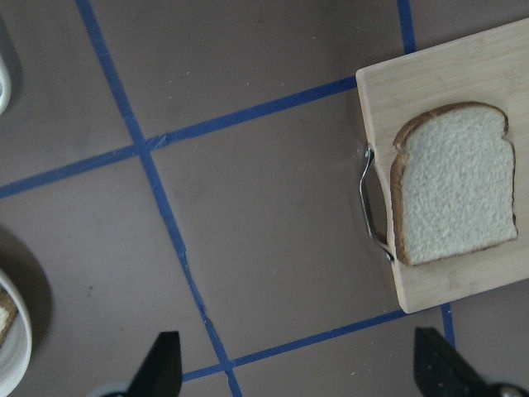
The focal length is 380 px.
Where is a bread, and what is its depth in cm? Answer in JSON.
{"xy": [452, 167], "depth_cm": 32.4}
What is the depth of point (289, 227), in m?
0.36
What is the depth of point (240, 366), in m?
0.40
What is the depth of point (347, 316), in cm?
39.3
